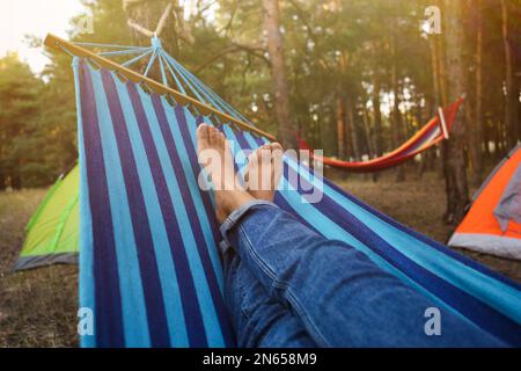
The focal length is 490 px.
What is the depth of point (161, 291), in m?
0.948
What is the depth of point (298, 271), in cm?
85.1
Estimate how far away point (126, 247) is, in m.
0.975
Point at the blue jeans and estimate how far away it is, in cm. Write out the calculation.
Position in the image: (321, 291)
Edges: (221, 252), (501, 344)
Size in pixels = sqrt((501 - 221)^2 + (344 - 252)^2) = 295 px
Real size ≈ 50.0 cm
Depth = focal length * real size / size in pixels = 490 * 50.0 / 295 = 83.1 cm
